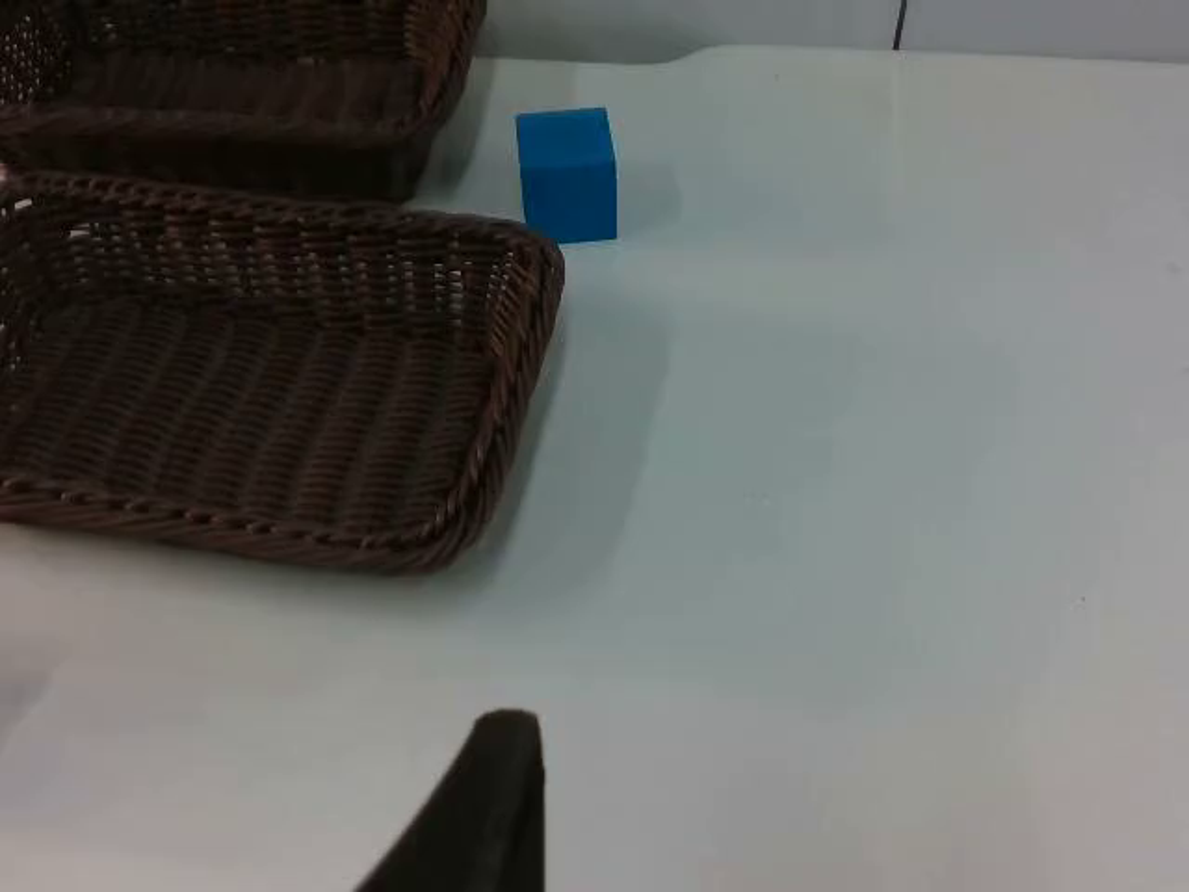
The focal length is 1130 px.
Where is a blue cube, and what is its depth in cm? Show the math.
Location: (567, 171)
Edges: (563, 110), (574, 243)
Size in pixels = sqrt((574 - 563)**2 + (243 - 110)**2) = 133 px
Real size ~ 6.8 cm
Depth = focal length * real size / size in pixels = 1130 * 6.8 / 133 = 57.8 cm
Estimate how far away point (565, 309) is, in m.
0.573
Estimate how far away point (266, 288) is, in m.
0.548
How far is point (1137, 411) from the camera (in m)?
0.516
